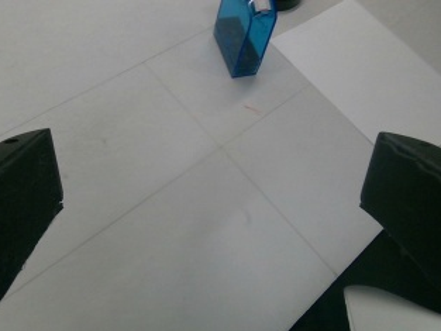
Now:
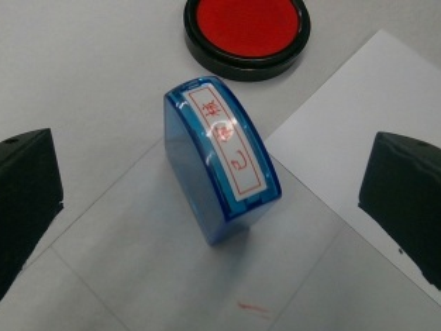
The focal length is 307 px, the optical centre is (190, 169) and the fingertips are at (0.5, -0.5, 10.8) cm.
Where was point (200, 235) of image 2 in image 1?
[227, 72]
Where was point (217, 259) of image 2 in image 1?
[235, 85]
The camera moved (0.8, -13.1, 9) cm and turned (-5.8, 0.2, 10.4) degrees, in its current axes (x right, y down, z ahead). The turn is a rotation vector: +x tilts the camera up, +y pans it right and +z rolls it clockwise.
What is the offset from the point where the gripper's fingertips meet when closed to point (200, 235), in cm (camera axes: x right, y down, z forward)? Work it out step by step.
Same point in image 1: (227, 72)
Lens distortion: small
Corrected for the turn = (227, 72) rotated by (5.8, -0.2, -10.4) degrees = (206, 31)
Disparity in y = 31 - 235 = -204 px
Pixels from centre = 31 - 169 = -138 px
Depth = (focal length * move down - pixels from centre * move ahead) / disparity = (307 * (-13.1) - (-138) * 9) / (-204) = (-4021.7 - (-1242)) / (-204) = -2779.7 / (-204) = 13.6 cm
Right of the camera = (x - centre x) * depth / focal length = (200 - 190) * 13.6 / 307 = 0.4 cm
Down from the camera = (y - centre y) * depth / focal length = (235 - 169) * 13.6 / 307 = 2.9 cm
From the fingertips = (right, down, depth) - fingertips = (0.4, 2.9, 13.6) - (0.5, -0.5, 10.8) = (-0.1, 3.4, 2.8) cm
Between the fingers? no
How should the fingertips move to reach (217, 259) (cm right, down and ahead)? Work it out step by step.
Same point in image 1: (235, 85)
Lens distortion: small
Corrected for the turn = (235, 85) rotated by (5.8, -0.2, -10.4) degrees = (216, 44)
Disparity in y = 44 - 259 = -215 px
Pixels from centre = 44 - 169 = -125 px
Depth = (focal length * move down - pixels from centre * move ahead) / disparity = (307 * (-13.1) - (-125) * 9) / (-215) = (-4021.7 - (-1125)) / (-215) = -2896.7 / (-215) = 13.5 cm
Right of the camera = (x - centre x) * depth / focal length = (217 - 190) * 13.5 / 307 = 1.2 cm
Down from the camera = (y - centre y) * depth / focal length = (259 - 169) * 13.5 / 307 = 4.0 cm
From the fingertips = (right, down, depth) - fingertips = (1.2, 4.0, 13.5) - (0.5, -0.5, 10.8) = (0.7, 4.5, 2.7) cm
Between the fingers? no
